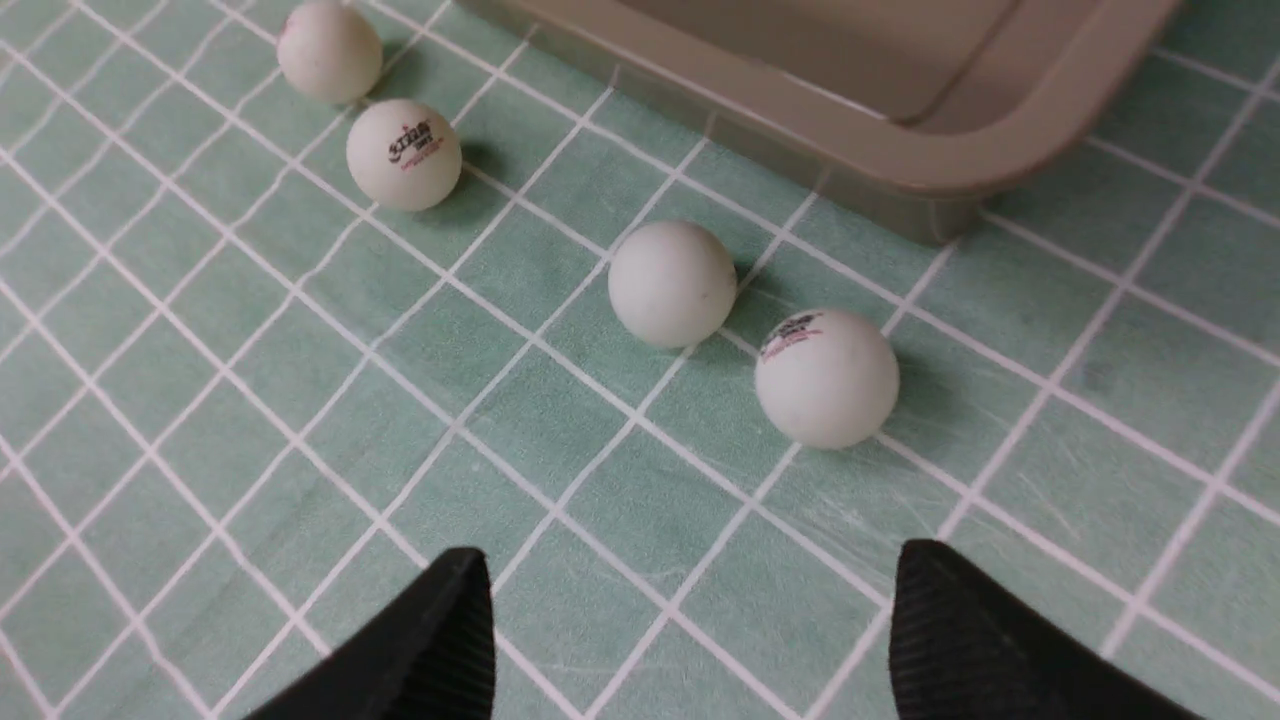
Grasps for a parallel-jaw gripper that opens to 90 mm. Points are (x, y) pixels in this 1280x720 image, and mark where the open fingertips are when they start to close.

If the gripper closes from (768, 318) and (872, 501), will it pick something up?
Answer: Yes

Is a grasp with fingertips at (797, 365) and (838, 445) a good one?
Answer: No

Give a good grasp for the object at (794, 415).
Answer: [[731, 420], [935, 375]]

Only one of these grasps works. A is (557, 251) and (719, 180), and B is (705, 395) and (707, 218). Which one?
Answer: B

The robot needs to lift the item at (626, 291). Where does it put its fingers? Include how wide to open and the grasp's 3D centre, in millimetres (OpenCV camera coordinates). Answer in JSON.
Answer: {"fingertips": [[598, 347], [767, 262]], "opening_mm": 61, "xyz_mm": [7, -23, 292]}

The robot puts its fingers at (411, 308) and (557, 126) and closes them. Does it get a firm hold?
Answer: No

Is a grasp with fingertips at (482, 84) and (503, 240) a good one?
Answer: No

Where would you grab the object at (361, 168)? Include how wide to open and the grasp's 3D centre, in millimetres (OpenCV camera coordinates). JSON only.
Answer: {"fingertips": [[358, 229], [487, 128]], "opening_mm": 62, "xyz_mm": [-89, -74, 342]}

